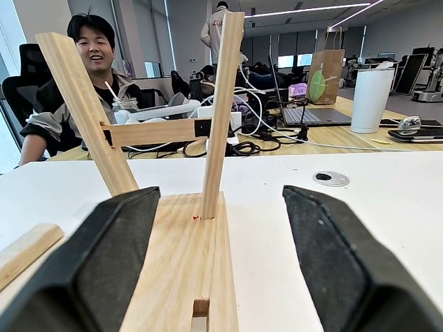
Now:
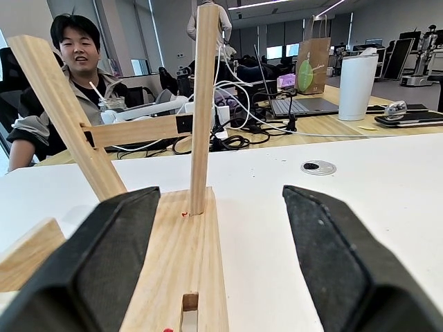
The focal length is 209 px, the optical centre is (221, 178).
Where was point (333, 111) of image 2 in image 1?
[345, 123]
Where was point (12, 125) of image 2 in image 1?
[27, 120]
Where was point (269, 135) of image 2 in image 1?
[280, 143]
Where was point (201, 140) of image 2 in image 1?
[218, 144]
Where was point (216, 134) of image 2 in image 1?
[227, 139]
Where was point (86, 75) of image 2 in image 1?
[101, 74]
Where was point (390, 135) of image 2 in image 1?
[404, 150]
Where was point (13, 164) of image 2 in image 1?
[25, 157]
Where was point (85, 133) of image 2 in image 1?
[104, 131]
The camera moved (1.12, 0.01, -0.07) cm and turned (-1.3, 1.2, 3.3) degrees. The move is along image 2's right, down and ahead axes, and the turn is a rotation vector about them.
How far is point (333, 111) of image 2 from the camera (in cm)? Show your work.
Same point in image 1: (345, 123)
Lens distortion: small
Without the rotation = (345, 123) rotated by (1.3, -1.2, -3.3) degrees = (336, 112)
Shift in x = 336 - 333 = 3 px, too small to triangulate
Depth ≈ 73.4 cm
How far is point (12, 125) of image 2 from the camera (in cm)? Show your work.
Same point in image 1: (27, 120)
Lens distortion: small
Without the rotation = (27, 120) rotated by (1.3, -1.2, -3.3) degrees = (14, 125)
Shift in x = 14 - 12 = 2 px, too small to triangulate
Depth ≈ 91.1 cm
